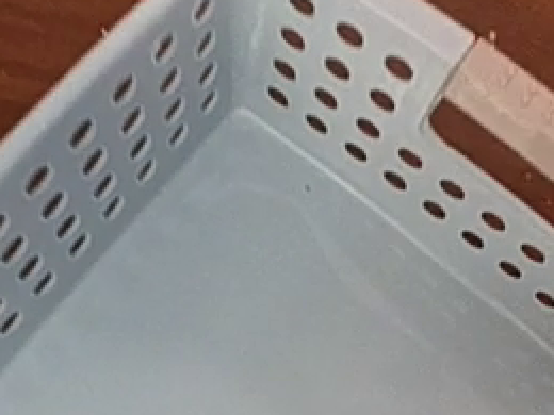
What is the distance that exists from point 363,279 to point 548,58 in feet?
0.401

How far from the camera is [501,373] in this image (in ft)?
0.728

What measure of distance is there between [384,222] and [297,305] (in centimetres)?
4.0

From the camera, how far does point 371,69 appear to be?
0.600 ft

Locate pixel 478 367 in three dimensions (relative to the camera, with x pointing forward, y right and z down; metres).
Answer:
(0.222, 0.065, 0.049)

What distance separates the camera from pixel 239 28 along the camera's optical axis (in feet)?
0.646

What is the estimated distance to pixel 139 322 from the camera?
216mm

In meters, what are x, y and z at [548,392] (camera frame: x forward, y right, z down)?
(0.221, 0.090, 0.058)

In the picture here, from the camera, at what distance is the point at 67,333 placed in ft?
0.696

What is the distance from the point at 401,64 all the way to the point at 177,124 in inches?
2.75

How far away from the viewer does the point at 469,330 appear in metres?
0.226

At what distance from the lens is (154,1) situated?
0.527 feet

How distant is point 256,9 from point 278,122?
5.2 cm

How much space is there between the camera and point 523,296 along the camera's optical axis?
216 millimetres

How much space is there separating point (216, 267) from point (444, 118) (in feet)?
0.276

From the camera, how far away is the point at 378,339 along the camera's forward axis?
222mm

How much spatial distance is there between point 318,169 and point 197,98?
0.164 feet

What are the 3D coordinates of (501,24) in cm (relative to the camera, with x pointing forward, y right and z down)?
(27.2, 8.9, -7.3)
